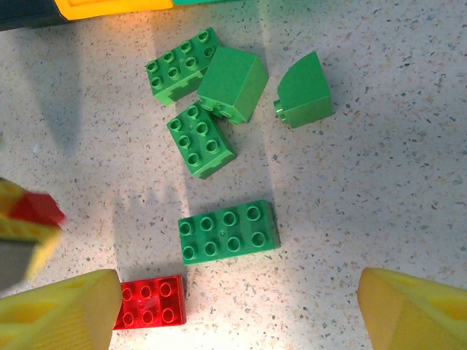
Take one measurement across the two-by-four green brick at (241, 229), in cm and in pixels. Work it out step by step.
Actual size ≈ 6.6 cm
Endpoints: (180, 242), (276, 222)
Size in the image = √((276 - 180)² + (242 - 222)²) = 98 px
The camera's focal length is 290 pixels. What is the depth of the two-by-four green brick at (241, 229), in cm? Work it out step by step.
Distance = focal length · actual size / size in the image = 290 · 6.6 / 98 = 19.5 cm
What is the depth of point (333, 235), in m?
0.180
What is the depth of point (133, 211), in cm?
23.7
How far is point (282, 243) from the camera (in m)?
0.190
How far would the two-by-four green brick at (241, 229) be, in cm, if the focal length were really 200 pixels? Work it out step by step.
Distance = focal length · actual size / size in the image = 200 · 6.6 / 98 = 13.5 cm
